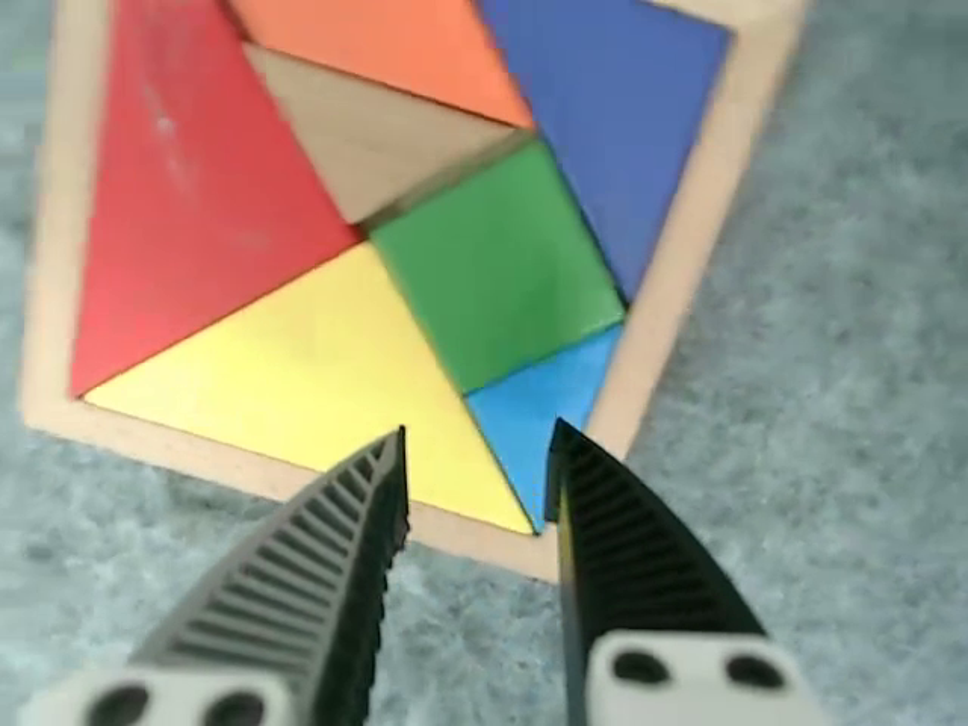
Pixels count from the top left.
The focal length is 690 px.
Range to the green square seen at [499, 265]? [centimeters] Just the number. 12.3
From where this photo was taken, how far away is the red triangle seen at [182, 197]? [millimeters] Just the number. 125
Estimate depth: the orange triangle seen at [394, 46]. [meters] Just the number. 0.113
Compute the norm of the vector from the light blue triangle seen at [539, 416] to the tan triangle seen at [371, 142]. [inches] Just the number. 2.4
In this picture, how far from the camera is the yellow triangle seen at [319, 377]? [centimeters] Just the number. 13.3
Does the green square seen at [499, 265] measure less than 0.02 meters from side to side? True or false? false
